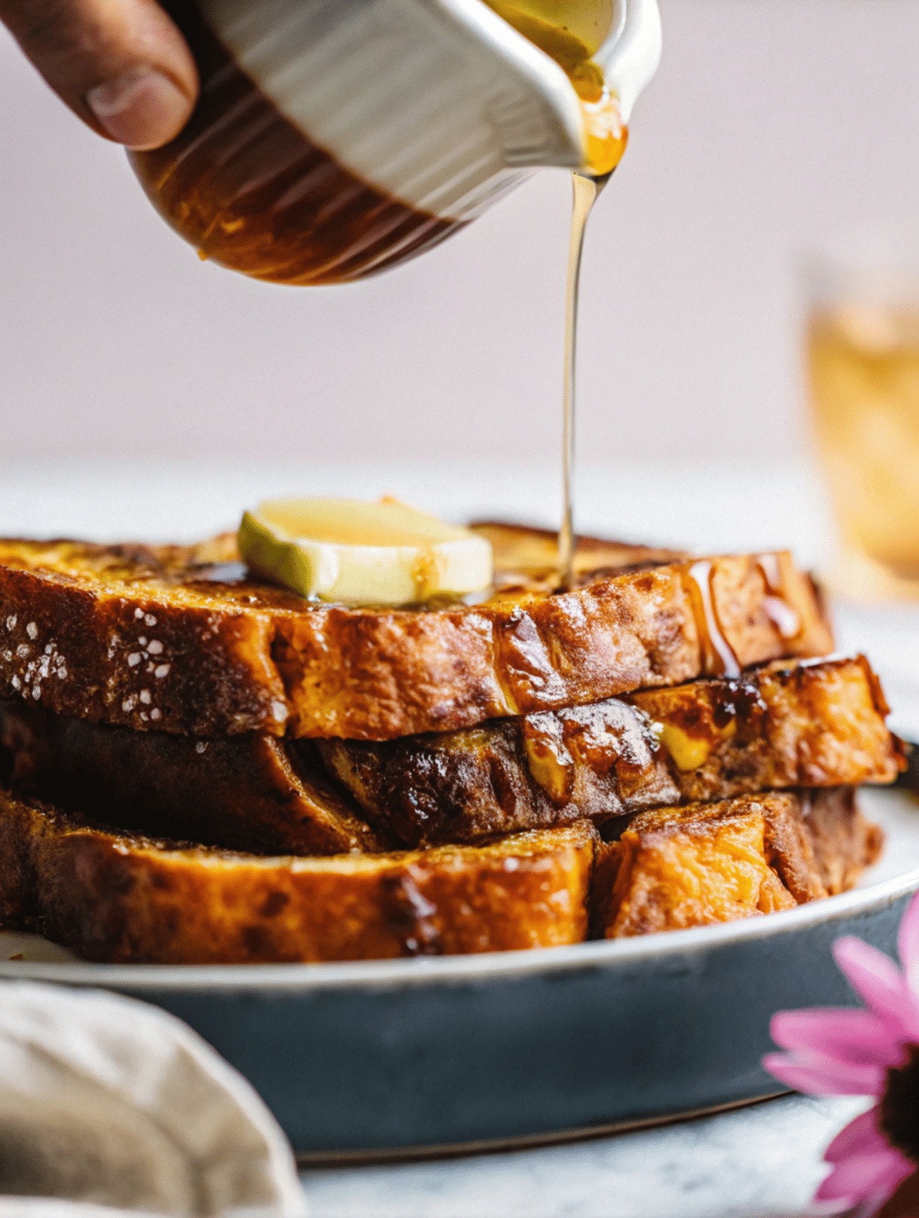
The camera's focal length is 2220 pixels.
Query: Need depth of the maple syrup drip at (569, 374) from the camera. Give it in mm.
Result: 283
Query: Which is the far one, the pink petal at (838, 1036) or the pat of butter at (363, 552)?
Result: pat of butter
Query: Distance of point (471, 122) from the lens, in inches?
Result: 9.9
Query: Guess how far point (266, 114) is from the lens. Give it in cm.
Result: 25.9
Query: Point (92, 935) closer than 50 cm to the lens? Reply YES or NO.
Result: YES
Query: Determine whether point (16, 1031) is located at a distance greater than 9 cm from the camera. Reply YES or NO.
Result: YES
